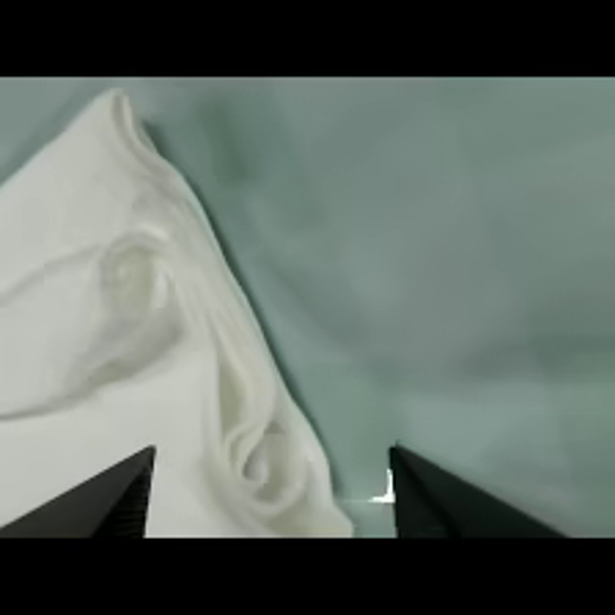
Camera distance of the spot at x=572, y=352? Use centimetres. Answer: 15.0 cm
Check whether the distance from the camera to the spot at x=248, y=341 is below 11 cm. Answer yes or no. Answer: no
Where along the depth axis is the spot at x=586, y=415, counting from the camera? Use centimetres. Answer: 15.6 cm
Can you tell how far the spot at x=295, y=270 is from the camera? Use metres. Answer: 0.188 m
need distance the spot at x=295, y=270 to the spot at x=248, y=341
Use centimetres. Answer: 3.6 cm
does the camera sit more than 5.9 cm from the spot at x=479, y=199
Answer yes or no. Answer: yes
